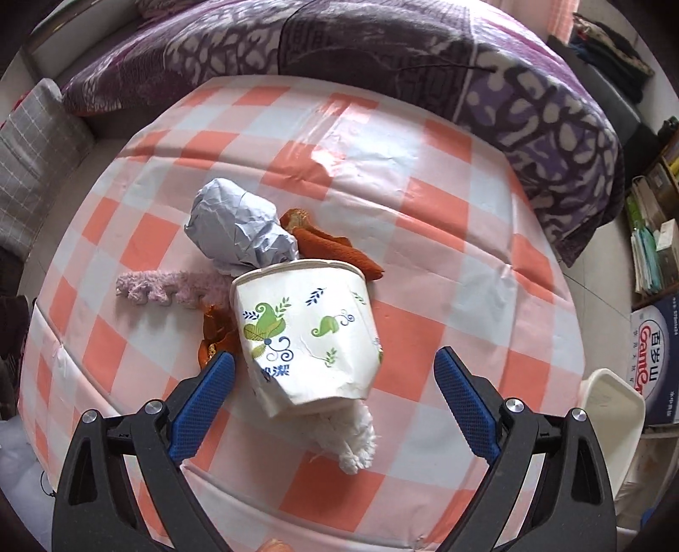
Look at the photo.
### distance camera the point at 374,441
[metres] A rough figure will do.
Around 0.14 m.

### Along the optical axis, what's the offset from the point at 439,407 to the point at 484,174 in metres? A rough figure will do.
Around 0.07 m deeper.

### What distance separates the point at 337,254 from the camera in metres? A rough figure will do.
The point at 337,254 sits about 0.16 m away.

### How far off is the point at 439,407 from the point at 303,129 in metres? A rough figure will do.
Somewhere around 0.26 m.

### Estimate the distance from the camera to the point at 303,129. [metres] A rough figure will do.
Roughly 0.22 m.

